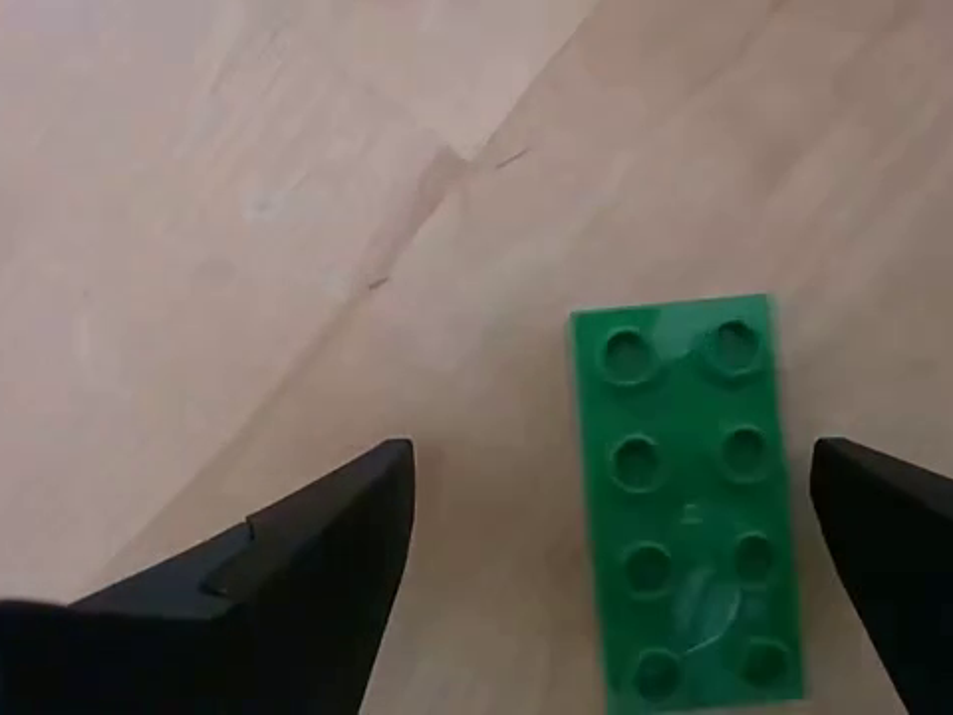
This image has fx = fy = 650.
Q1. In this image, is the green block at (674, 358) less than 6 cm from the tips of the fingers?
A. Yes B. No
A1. A

